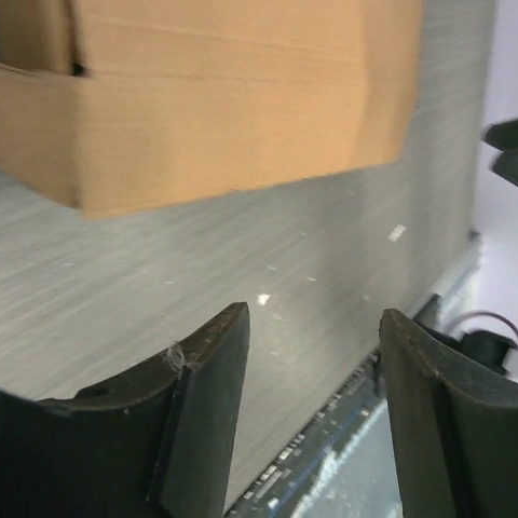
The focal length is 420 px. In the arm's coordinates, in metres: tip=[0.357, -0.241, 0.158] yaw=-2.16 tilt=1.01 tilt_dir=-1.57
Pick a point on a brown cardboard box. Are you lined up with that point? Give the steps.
Brown cardboard box: at (204, 97)
Going straight down, the gripper lands at: (101, 228)
Error right in the picture ≈ 0.023 m
Error up in the picture ≈ 0.068 m
Picture right, in the arm's axes = (cos(yaw), sin(yaw)) = (cos(-2.16), sin(-2.16)) = (-0.556, -0.831)
Picture up, in the arm's axes = (-sin(yaw), cos(yaw)) = (0.831, -0.556)
Move = error right × picture right + error up × picture up = 0.023 × (-0.556, -0.831) + 0.068 × (0.831, -0.556) = (0.044, -0.057) m
New position = tip + move = (0.357, -0.241) + (0.044, -0.057) = (0.401, -0.298) m
Length of the move = √(0.044² + (-0.057)²) = 0.072 m
Lined up (within 0.02 m)? 0.072 ≥ 0.02, so no
